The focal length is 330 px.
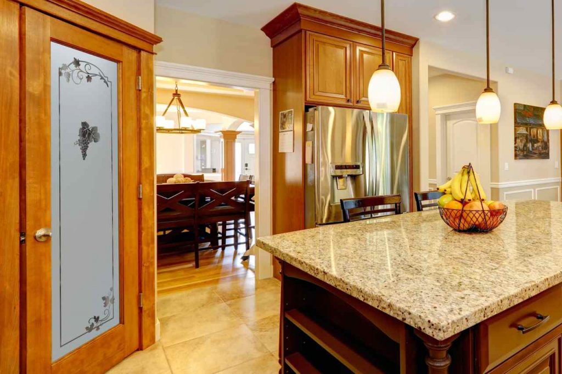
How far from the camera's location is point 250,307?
274 cm

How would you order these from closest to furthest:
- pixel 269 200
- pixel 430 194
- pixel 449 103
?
1. pixel 430 194
2. pixel 269 200
3. pixel 449 103

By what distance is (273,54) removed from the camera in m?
3.31

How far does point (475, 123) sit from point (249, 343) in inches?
170

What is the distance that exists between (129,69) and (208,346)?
5.91ft

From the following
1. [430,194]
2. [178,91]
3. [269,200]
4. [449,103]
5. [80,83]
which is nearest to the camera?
[80,83]

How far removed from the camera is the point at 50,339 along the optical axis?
161 centimetres

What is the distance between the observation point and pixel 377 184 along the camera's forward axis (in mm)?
3107

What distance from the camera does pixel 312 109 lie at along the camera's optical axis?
286cm

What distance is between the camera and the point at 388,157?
3.17 meters

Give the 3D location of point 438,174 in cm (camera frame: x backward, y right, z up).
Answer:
(-510, 241, 20)

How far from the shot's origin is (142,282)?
2084 mm

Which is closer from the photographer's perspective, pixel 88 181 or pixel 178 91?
pixel 88 181

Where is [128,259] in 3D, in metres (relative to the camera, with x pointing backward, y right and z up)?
(-2.00, -0.92, -0.44)

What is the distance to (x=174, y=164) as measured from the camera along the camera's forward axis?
9367mm

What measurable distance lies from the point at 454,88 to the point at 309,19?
120 inches

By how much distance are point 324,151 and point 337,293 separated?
6.40ft

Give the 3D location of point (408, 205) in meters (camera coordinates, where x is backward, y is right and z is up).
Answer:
(-3.37, 1.29, -0.19)

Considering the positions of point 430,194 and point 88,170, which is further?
point 430,194

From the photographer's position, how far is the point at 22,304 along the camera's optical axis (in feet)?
4.96

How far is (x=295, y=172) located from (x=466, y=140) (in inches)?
125

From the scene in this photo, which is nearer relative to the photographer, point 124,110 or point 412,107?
point 124,110

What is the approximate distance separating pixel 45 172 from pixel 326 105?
7.28 ft
